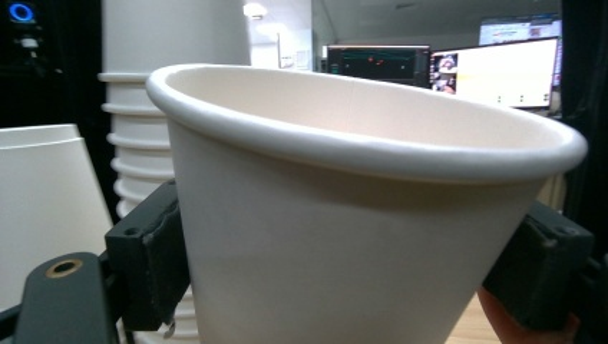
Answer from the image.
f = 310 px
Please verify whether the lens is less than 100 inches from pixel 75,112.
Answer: yes
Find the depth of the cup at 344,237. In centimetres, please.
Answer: 4.7 centimetres
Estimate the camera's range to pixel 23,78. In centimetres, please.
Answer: 115.6 centimetres
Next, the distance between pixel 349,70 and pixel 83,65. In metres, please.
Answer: 1.302 metres
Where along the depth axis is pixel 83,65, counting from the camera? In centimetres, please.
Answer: 129.8 centimetres
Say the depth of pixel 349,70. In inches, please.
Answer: 71.3 inches
